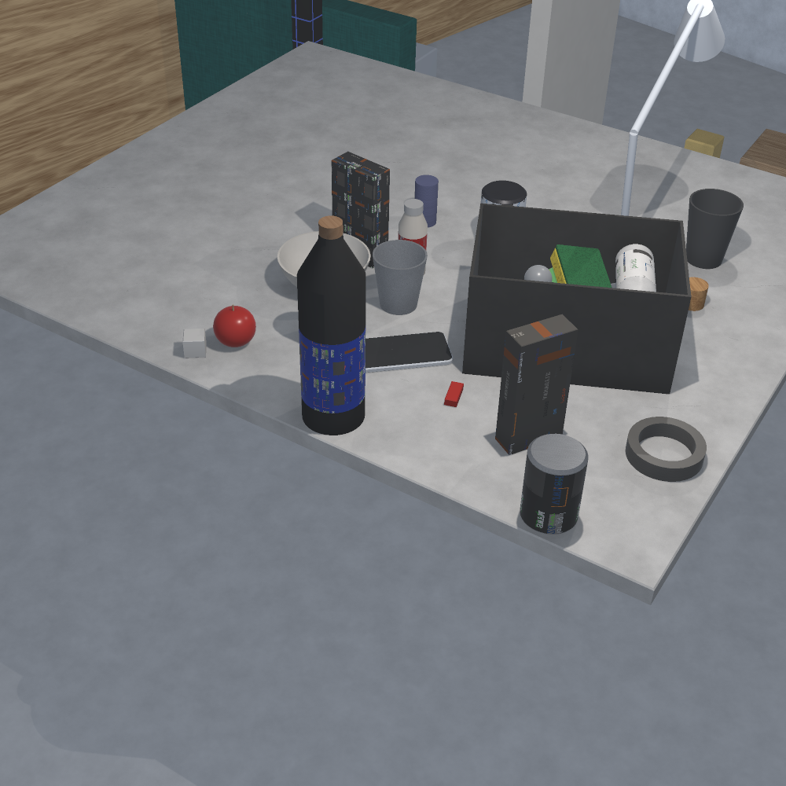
### What's the distance from my viewpoint to the cup at (710,225)?
Roughly 1.88 meters from the viewpoint.

### What is the Euclidean distance between the cup at (710,225) and the box at (534,382)?
Around 0.55 meters.

### Check whether the distance from the camera to the phone at (407,351) exceeds 2.3 meters.
No.

### What depth would a depth sensor at the camera report for the spot at pixel (556,197)?
2.12 meters, roughly.

### Can you estimate how far the phone at (407,351) is from the spot at pixel (99,641)?
I get 1.03 meters.

### What is the distance between the camera and the box at (534,382)?
Estimated at 1.51 meters.

### Compute the depth of the spot at pixel (99,641) in camera coordinates.
It's about 2.36 meters away.

